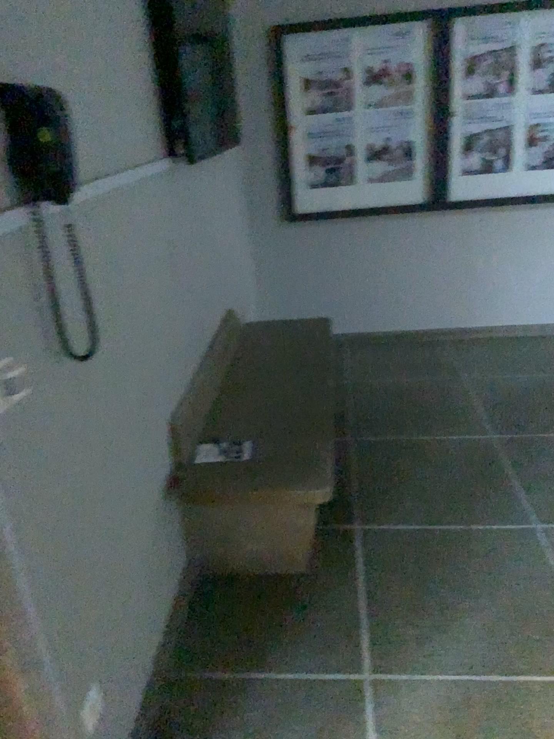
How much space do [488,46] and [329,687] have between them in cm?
348

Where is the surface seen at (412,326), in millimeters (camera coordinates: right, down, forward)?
(948, -244, 4273)

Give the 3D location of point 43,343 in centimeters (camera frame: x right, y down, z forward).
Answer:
(-44, -3, 117)

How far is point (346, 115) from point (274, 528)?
266 centimetres

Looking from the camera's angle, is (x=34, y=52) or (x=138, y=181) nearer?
(x=34, y=52)

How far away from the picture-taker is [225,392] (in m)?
2.59

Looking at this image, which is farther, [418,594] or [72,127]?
[418,594]

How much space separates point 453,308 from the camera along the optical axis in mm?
4199

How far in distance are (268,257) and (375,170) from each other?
34.8 inches

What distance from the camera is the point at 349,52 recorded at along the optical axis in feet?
12.0

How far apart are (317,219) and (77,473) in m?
3.00

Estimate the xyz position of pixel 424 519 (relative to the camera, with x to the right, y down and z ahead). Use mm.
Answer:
(589, 628, 2449)

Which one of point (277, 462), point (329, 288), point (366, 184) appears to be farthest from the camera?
point (329, 288)

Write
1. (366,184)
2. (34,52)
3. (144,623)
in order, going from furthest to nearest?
(366,184)
(144,623)
(34,52)

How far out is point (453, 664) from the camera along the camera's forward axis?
183cm

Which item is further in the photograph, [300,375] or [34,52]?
[300,375]

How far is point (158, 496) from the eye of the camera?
6.33ft

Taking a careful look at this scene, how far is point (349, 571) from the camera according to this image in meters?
2.21

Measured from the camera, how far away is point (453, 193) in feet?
12.8

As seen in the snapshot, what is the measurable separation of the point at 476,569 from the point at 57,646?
1.48 metres

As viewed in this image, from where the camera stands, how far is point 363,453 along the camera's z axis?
9.61 ft

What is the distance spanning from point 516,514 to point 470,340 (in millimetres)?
1897

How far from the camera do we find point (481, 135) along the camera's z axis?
3.77 metres
